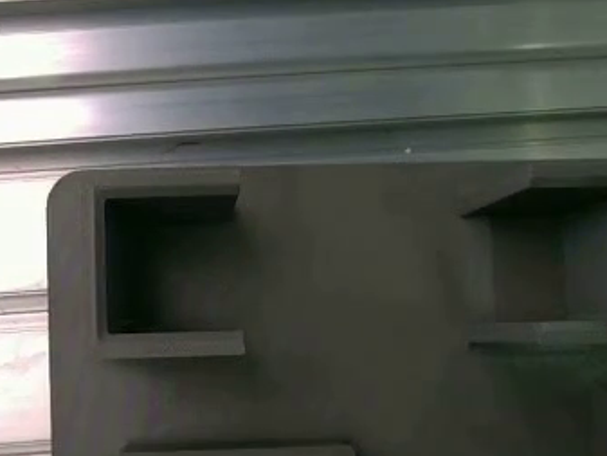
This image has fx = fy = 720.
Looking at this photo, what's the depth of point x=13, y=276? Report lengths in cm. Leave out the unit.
18.2
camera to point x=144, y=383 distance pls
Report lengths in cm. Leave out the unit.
17.7
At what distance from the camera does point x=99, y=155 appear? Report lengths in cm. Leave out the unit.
19.1
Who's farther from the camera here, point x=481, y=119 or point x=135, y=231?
point x=481, y=119
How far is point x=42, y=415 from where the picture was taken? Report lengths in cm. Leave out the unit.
17.8
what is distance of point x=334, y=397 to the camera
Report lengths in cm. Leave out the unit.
18.5
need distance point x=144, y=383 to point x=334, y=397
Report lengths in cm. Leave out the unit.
4.9
